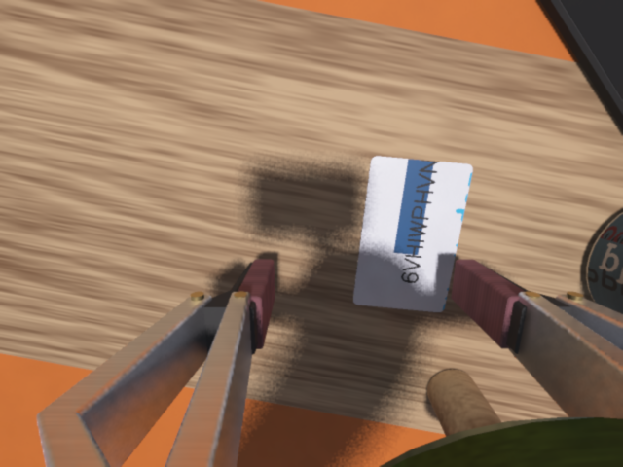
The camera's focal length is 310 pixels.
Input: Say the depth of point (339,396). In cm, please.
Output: 20.0 centimetres
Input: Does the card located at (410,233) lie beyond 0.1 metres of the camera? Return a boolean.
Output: True
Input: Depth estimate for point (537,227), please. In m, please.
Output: 0.170 metres
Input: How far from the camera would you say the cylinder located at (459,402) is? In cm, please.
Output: 16.7 centimetres
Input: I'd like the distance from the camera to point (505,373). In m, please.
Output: 0.192 metres
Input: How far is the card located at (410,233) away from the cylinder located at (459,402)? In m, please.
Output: 0.095 metres
